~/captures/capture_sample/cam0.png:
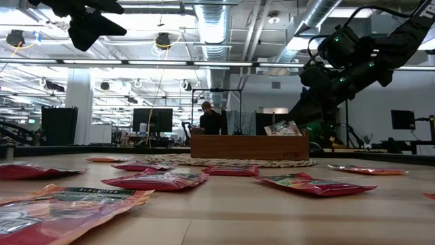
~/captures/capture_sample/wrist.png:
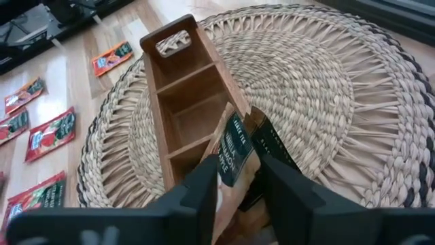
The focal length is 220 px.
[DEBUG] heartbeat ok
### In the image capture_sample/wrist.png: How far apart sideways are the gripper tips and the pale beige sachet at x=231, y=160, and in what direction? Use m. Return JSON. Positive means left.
{"left_m": 0.004}

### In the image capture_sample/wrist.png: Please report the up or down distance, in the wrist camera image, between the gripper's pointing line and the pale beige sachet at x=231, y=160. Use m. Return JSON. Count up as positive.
{"up_m": 0.003}

